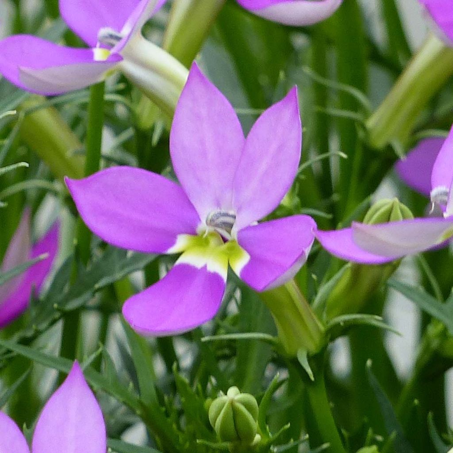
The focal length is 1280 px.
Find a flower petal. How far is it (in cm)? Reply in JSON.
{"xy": [205, 143], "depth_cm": 15.8}
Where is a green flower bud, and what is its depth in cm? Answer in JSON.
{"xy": [234, 416], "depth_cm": 16.1}
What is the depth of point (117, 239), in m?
0.156
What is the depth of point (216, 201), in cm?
16.2
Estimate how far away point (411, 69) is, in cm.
20.9
